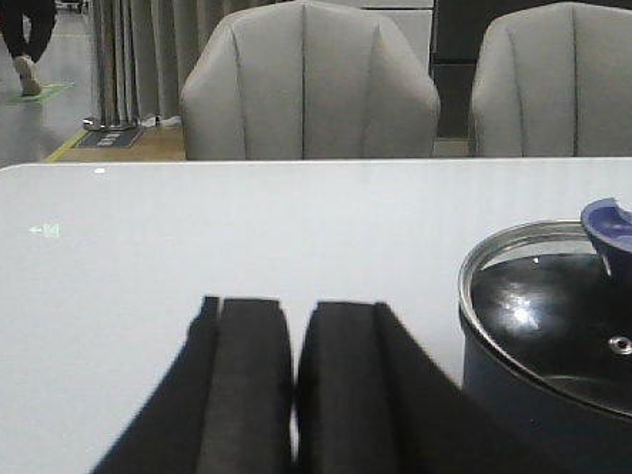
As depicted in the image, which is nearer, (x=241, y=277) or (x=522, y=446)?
(x=522, y=446)

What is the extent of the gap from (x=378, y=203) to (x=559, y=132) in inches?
28.29

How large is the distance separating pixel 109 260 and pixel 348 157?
2.537 ft

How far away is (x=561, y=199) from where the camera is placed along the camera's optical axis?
781 mm

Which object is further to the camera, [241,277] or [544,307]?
[241,277]

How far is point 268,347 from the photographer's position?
0.319 feet

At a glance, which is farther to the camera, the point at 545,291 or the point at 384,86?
the point at 384,86

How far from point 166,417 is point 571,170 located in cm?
87.2

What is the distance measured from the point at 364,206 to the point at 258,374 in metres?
0.672

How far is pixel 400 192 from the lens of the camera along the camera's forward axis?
803 millimetres

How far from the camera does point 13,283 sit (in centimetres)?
58.1

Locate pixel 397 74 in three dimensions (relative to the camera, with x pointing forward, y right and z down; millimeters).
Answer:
(1264, 149, -296)

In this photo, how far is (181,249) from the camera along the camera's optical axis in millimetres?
648

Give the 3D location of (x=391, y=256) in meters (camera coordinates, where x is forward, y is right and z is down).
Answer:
(0.641, 0.069, 0.017)

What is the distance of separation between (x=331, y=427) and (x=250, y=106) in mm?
1245

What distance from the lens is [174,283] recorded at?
58.5 centimetres

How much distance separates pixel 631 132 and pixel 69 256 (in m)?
1.084

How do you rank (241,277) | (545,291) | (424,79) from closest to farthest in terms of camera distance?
(545,291), (241,277), (424,79)

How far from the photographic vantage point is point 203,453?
3.06 inches

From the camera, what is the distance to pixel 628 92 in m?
1.308

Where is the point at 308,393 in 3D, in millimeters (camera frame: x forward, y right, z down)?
(93, -1, 20)

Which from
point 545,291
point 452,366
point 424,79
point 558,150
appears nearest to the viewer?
point 545,291

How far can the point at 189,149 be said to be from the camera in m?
1.241
